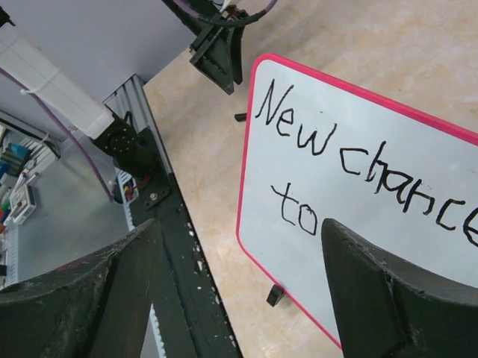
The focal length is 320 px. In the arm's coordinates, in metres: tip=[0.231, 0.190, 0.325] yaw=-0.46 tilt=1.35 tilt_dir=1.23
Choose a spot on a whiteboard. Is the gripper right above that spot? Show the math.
Whiteboard: at (452, 199)
Where the gripper would land: (356, 297)
Gap right in the picture ≈ 0.102 m
Gap up in the picture ≈ 0.039 m
Picture right, in the arm's axes = (cos(yaw), sin(yaw)) = (cos(-0.46), sin(-0.46)) = (0.896, -0.444)
Picture up, in the arm's axes = (-sin(yaw), cos(yaw)) = (0.444, 0.896)
Move = gap right × picture right + gap up × picture up = 0.102 × (0.896, -0.444) + 0.039 × (0.444, 0.896) = (0.109, -0.010) m
Goal = tip + move = (0.231, 0.190) + (0.109, -0.010) = (0.340, 0.180) m
Distance to move = √(0.109² + (-0.010)²) = 0.109 m
Lined up (within 0.02 m)? 0.109 ≥ 0.02, so no
